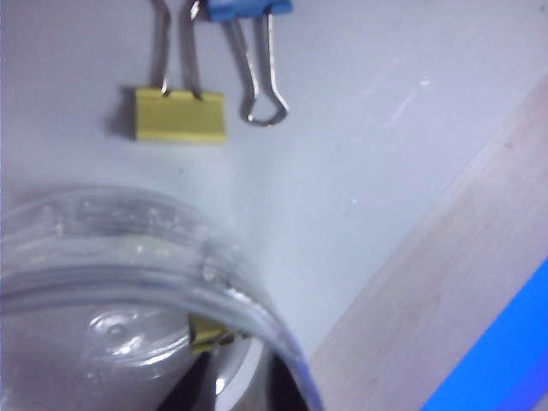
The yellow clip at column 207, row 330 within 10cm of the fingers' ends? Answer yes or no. yes
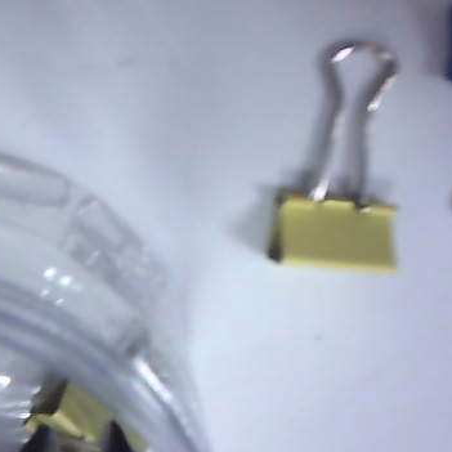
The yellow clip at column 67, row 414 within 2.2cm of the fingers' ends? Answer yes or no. no
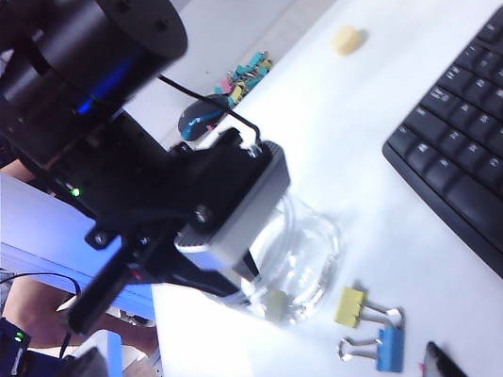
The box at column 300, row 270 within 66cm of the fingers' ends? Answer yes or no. yes
